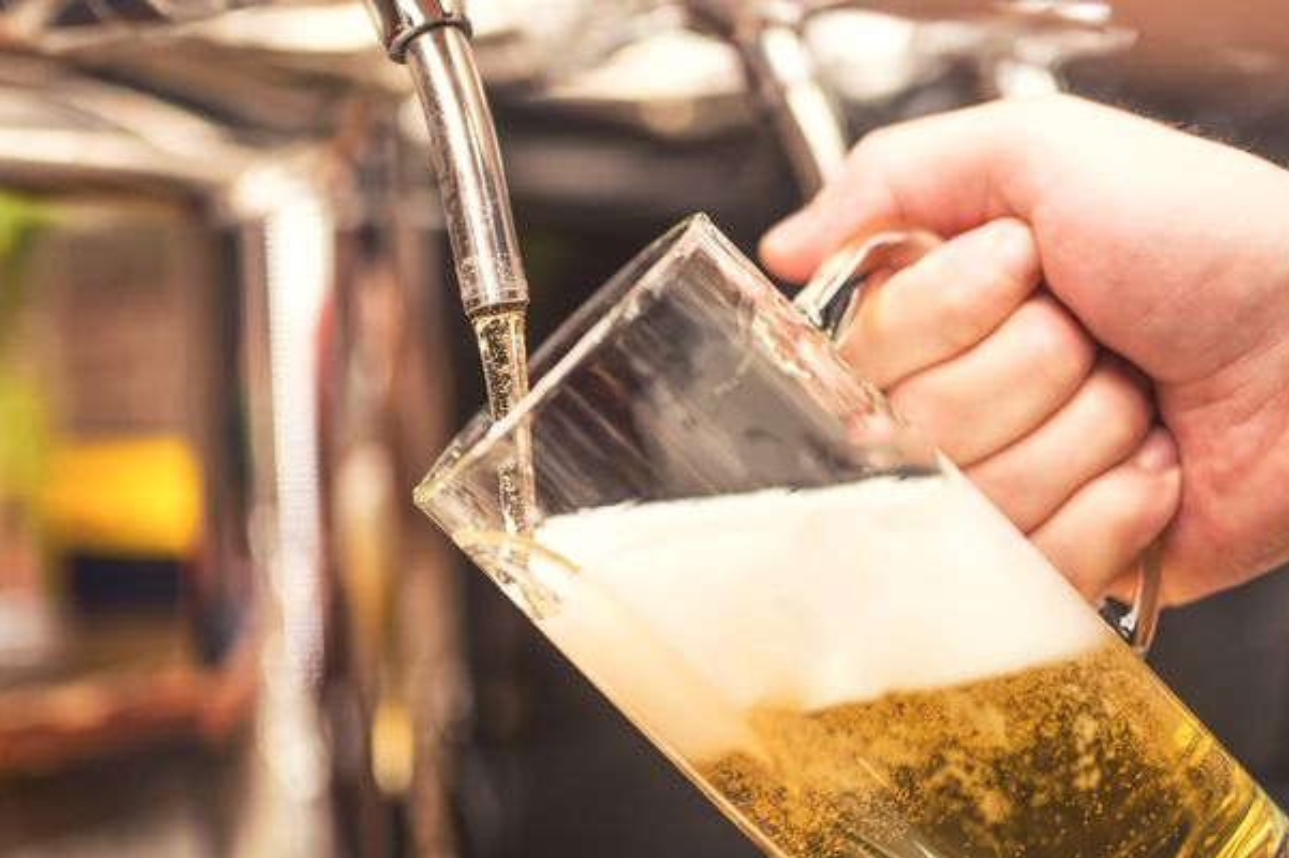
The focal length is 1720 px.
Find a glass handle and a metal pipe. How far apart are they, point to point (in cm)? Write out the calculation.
Glass handle: at (837, 318), depth ≈ 39.2 cm
Metal pipe: at (468, 172), depth ≈ 31.4 cm
Difference across the image ≈ 8.5 cm
Depth difference = 39.2 − 31.4 = 7.8 cm
Total distance = √(difference across the image² + depth difference²) = √(8.5² + 7.8²) = 11.5 cm
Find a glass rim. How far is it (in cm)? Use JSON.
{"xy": [573, 352], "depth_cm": 32.1}
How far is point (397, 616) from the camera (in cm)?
46.9
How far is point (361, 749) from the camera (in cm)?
46.1
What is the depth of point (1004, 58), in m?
0.460
